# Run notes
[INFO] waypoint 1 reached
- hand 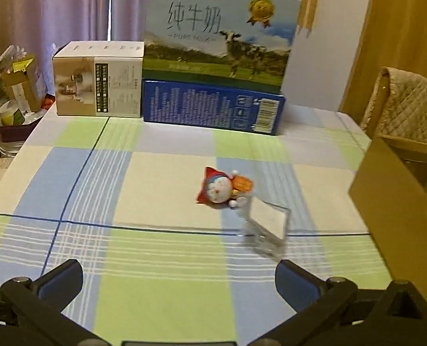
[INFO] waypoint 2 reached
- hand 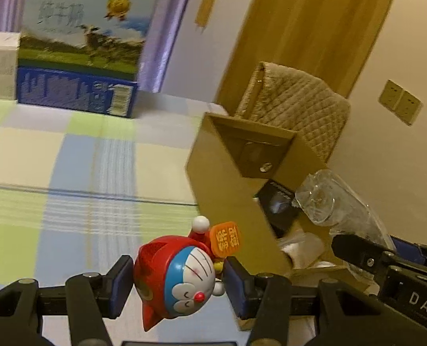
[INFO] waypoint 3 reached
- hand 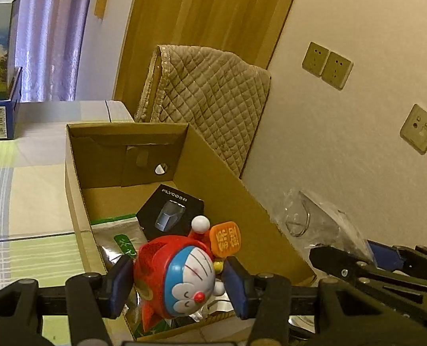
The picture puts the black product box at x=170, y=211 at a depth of 44.2 centimetres.
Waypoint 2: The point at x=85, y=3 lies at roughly 48.2 centimetres from the camera.
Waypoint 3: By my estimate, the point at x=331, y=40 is 76.1 centimetres from the camera.
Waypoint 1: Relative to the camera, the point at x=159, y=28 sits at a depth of 47.7 centimetres.
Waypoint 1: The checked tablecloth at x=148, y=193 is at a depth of 42.6 centimetres.
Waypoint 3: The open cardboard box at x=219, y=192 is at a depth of 45.5 centimetres.
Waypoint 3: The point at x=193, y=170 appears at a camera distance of 51.6 centimetres.
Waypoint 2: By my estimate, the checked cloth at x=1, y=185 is 37.8 centimetres from the camera.
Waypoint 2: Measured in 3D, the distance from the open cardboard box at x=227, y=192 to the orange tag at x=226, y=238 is 24.4 centimetres.
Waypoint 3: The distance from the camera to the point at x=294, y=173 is 92.7 centimetres.
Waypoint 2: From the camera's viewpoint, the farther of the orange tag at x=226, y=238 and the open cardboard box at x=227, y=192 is the open cardboard box.
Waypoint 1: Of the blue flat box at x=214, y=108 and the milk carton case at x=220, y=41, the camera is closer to the milk carton case.
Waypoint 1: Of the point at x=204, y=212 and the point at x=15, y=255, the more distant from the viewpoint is the point at x=204, y=212.
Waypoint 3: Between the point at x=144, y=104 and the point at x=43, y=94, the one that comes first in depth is the point at x=144, y=104.
